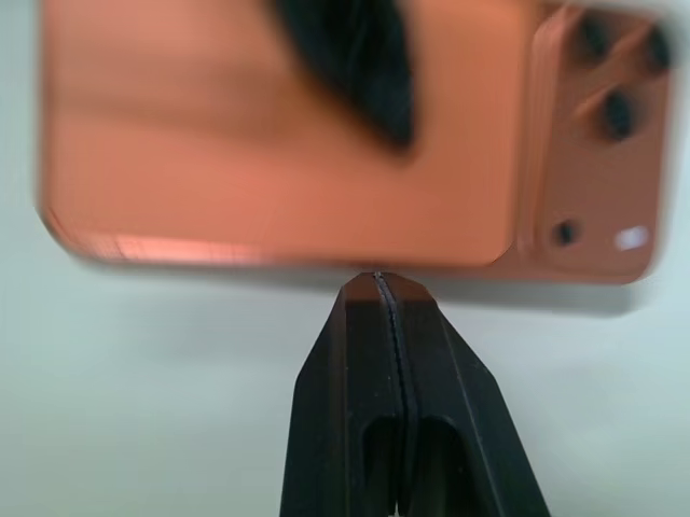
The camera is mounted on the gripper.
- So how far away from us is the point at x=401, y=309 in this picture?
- The point at x=401, y=309 appears at a camera distance of 73 millimetres.
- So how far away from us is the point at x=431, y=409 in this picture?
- The point at x=431, y=409 appears at a camera distance of 57 millimetres.
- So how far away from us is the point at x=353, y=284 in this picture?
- The point at x=353, y=284 appears at a camera distance of 81 millimetres.
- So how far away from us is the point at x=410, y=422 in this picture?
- The point at x=410, y=422 appears at a camera distance of 57 millimetres.
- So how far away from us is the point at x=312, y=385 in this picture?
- The point at x=312, y=385 appears at a camera distance of 63 millimetres.
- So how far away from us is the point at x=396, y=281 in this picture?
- The point at x=396, y=281 appears at a camera distance of 83 millimetres.
